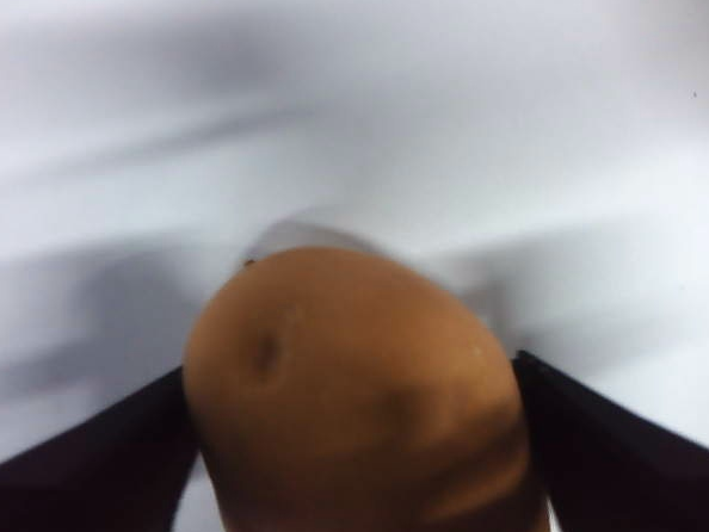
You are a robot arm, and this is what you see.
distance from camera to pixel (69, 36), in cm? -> Around 14.6 centimetres.
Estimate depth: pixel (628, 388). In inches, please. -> Around 6.4 inches.
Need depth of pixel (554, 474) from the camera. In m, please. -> Around 0.110 metres.
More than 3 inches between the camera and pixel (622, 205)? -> Yes.
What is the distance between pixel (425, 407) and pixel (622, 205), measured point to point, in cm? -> Around 10.2 centimetres.
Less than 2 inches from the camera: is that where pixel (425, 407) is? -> No.
